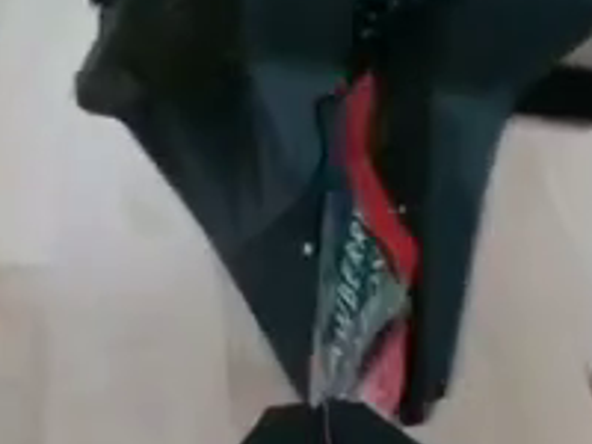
<question>If I drew a straight line from the surface at (x=223, y=187) to the surface at (x=516, y=386), how long would it be, in mm? Digits only.</question>
<answer>124</answer>
<question>how far apart the surface at (x=37, y=270) and the surface at (x=469, y=392)
Give it in mm. Digits only.</question>
<answer>123</answer>
<question>I want to know how far the surface at (x=578, y=13) is from the camera. Give it in mm. Digits only.</question>
<answer>171</answer>
<question>what depth is the surface at (x=516, y=386) at
Give it in mm. Digits only.</question>
<answer>253</answer>
<question>What distance separates the surface at (x=179, y=389) from the surface at (x=578, y=13), in mm? Digits only.</question>
<answer>134</answer>
<question>What's the distance to the surface at (x=37, y=270) from the camera position, in mm? Digits only.</question>
<answer>268</answer>
<question>For this image, determine the depth of the surface at (x=179, y=389). Give it in mm. Digits only.</question>
<answer>245</answer>
